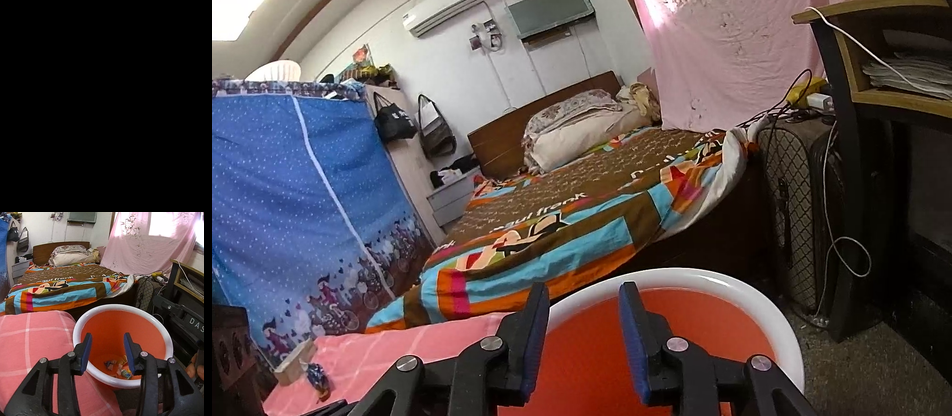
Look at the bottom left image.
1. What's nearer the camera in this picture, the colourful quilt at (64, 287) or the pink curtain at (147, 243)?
That would be the colourful quilt.
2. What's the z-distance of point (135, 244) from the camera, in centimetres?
About 96.3 centimetres.
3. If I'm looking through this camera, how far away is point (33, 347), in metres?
I'd estimate 0.145 metres.
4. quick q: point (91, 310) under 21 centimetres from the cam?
No
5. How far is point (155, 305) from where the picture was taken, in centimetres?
It's roughly 13.8 centimetres from the lens.
